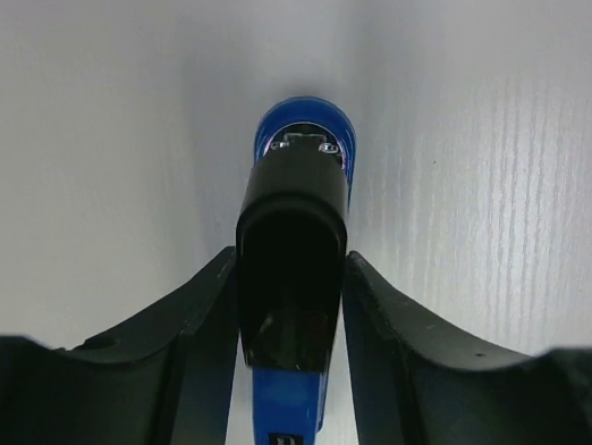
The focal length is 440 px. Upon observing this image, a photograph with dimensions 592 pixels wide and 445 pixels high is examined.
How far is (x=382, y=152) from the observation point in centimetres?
17.4

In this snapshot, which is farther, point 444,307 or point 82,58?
point 444,307

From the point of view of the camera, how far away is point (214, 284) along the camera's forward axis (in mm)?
109

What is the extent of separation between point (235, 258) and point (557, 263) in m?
0.135

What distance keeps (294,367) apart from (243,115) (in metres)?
0.095

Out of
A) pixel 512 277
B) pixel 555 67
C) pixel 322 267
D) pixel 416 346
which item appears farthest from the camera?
pixel 512 277

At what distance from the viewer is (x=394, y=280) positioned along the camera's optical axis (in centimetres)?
19.1

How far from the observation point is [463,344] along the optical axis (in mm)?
74

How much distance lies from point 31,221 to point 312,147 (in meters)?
0.132

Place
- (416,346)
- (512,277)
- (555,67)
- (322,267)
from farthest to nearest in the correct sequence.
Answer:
(512,277) > (555,67) > (322,267) > (416,346)

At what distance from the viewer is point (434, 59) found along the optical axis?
0.530 ft

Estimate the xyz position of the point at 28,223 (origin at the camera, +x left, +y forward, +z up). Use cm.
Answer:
(12.0, 19.5, 0.0)

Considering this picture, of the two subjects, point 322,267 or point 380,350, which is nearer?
point 380,350

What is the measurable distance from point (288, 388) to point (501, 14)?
0.491 ft

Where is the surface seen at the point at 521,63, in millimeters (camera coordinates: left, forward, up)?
(-82, 160, 58)

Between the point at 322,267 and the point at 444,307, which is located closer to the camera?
the point at 322,267

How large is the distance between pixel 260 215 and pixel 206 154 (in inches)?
2.56

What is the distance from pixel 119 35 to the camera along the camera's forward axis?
6.55 inches

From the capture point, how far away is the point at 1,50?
0.171 m

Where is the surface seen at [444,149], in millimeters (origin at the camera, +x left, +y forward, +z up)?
(-57, 172, 28)

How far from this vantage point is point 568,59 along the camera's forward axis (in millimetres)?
158

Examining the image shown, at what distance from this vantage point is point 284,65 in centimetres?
16.6

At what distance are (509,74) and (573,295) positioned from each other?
0.097 metres
